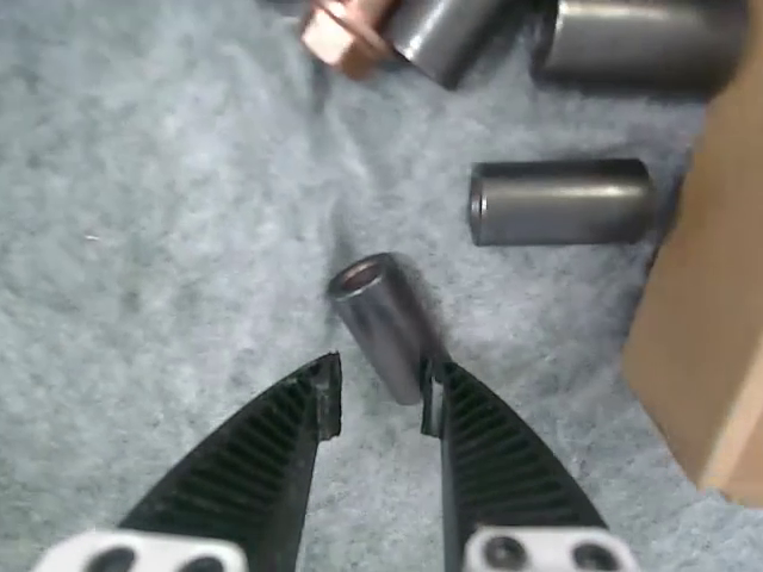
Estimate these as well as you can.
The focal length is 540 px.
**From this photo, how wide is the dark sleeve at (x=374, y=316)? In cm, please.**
2.0 centimetres.

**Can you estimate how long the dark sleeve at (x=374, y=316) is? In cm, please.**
3.3 centimetres.

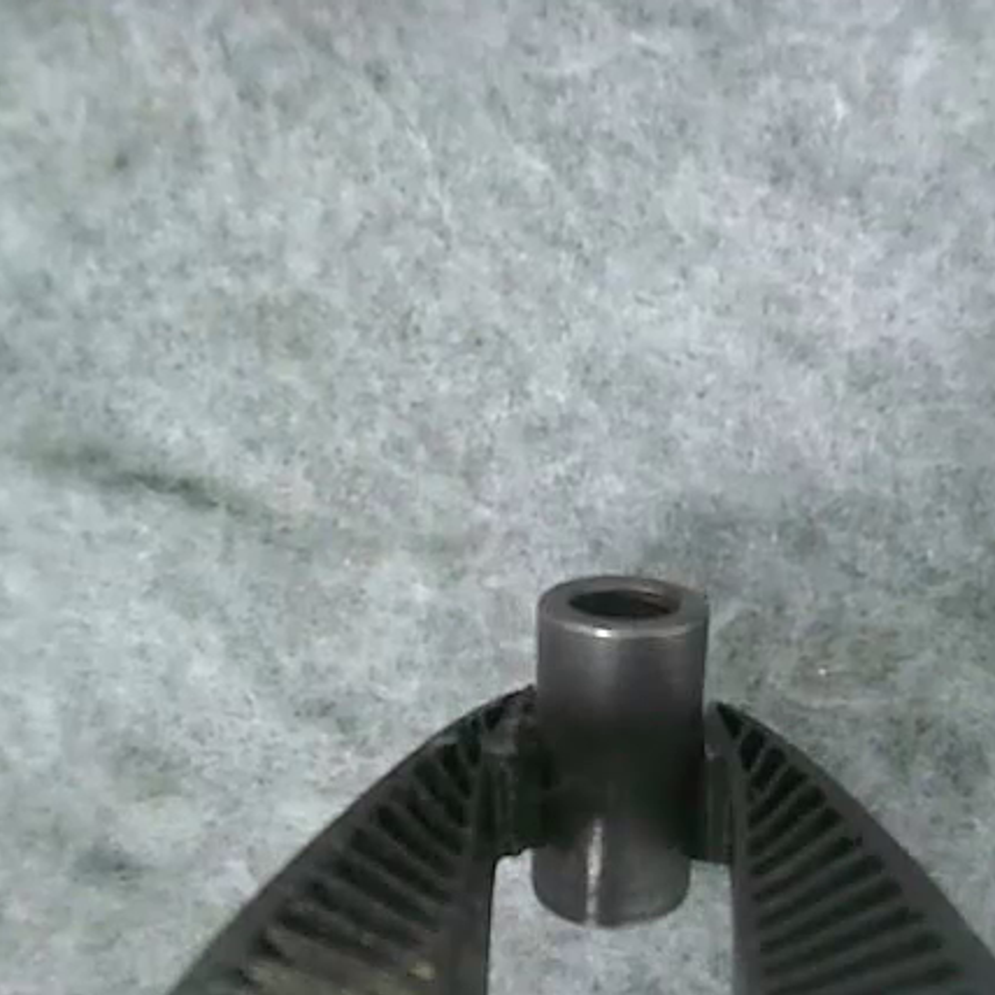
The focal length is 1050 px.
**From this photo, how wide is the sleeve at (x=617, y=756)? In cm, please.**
1.8 centimetres.

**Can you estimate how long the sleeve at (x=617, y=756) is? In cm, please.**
4.0 centimetres.

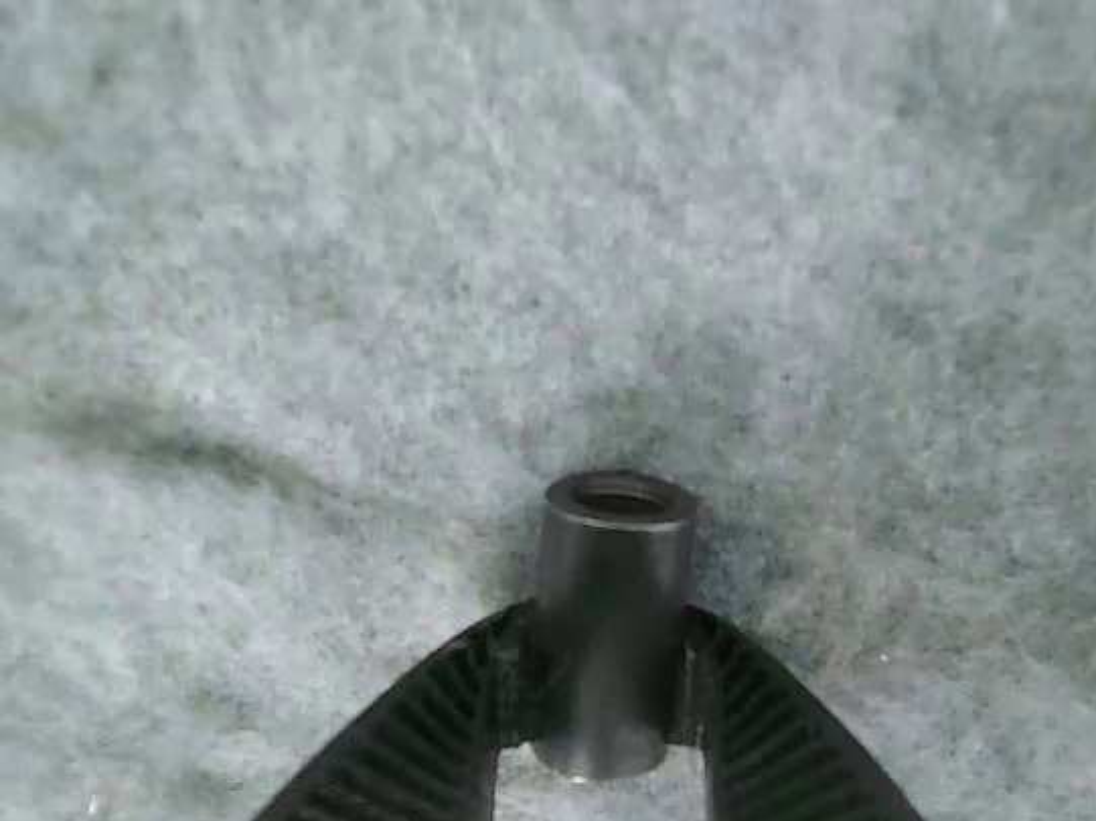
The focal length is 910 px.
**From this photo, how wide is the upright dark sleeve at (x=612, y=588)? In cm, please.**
1.7 centimetres.

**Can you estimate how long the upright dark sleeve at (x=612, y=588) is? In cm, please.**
3.9 centimetres.

